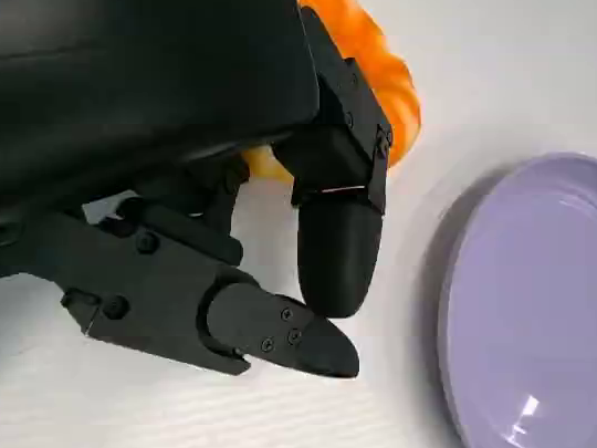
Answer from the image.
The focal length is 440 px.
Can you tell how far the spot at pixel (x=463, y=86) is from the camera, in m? about 0.241 meters
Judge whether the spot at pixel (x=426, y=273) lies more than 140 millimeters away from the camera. yep
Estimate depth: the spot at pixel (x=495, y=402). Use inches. about 8.8 inches
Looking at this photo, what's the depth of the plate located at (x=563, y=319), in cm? about 24.8 centimeters
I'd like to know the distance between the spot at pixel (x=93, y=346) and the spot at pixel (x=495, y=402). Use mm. about 196 millimeters
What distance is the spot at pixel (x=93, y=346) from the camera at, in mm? about 165 millimeters
